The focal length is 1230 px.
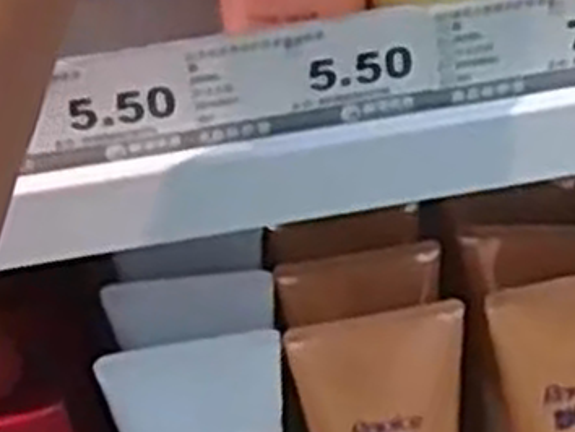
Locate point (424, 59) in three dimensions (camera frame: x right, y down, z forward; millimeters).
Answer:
(47, -54, 425)

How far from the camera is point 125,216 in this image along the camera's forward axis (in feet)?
1.378

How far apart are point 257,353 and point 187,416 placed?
41 mm

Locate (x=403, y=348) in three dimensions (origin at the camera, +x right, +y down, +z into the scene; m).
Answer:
(0.049, 0.056, 0.520)

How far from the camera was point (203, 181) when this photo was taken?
1.400 ft

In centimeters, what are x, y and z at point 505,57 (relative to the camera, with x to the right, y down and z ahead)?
(7.6, -5.5, 42.8)

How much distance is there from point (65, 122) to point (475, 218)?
225 mm

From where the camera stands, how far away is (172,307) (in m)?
0.558

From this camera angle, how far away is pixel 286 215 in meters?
0.434

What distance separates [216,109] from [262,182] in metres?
0.030

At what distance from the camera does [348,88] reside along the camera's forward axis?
427 millimetres

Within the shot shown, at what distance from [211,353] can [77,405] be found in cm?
7.2

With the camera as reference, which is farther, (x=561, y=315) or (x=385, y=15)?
(x=561, y=315)

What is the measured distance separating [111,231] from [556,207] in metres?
0.239

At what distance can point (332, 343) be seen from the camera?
51.6cm

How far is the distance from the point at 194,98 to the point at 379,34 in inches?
2.62

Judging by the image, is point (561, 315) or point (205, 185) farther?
point (561, 315)

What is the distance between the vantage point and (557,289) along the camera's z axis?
1.702ft

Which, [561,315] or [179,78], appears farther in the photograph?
[561,315]

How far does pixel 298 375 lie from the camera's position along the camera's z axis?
20.45 inches

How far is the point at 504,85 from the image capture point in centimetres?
43.2
